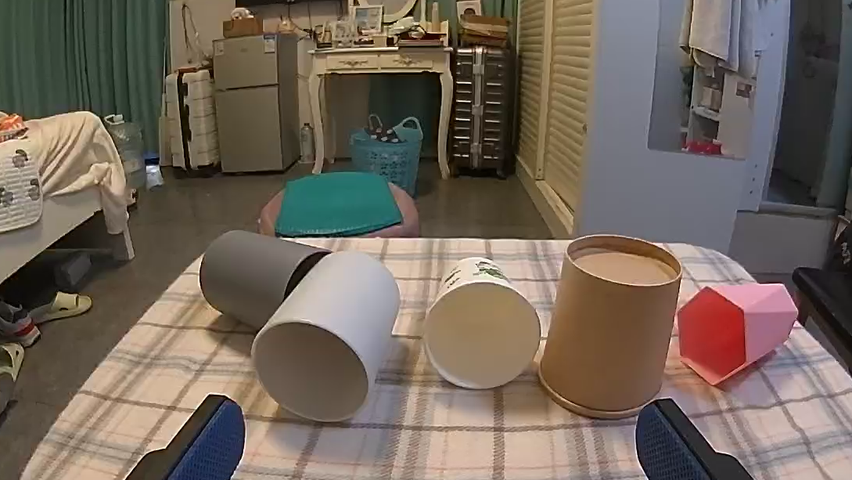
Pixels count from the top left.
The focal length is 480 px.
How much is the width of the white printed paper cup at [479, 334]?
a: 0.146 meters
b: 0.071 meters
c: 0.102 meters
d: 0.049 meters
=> b: 0.071 meters
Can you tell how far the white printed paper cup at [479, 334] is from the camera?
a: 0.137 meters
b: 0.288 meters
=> b: 0.288 meters
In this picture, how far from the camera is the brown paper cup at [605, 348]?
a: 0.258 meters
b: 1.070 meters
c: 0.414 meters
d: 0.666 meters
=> a: 0.258 meters
